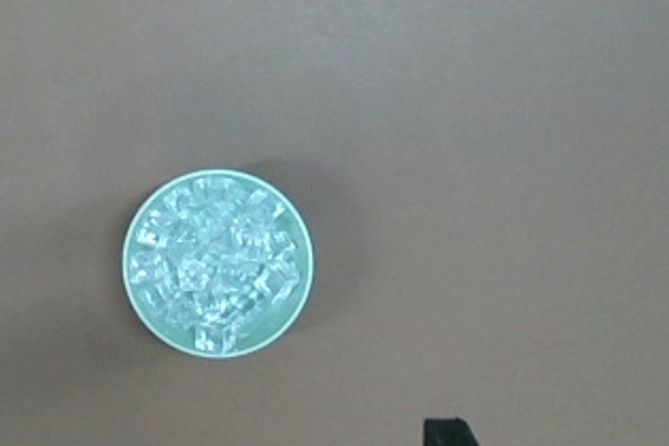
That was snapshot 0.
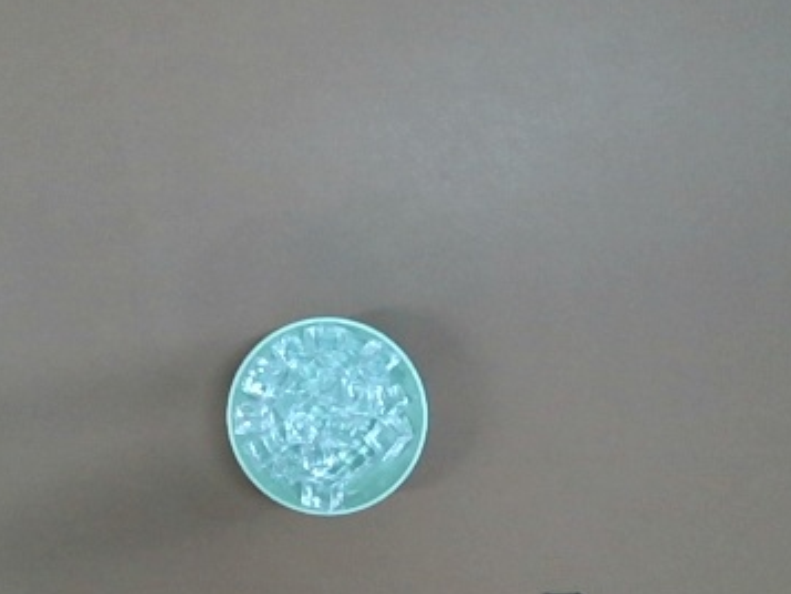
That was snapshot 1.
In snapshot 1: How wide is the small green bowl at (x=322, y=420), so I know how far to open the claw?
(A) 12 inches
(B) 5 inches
(B) 5 inches
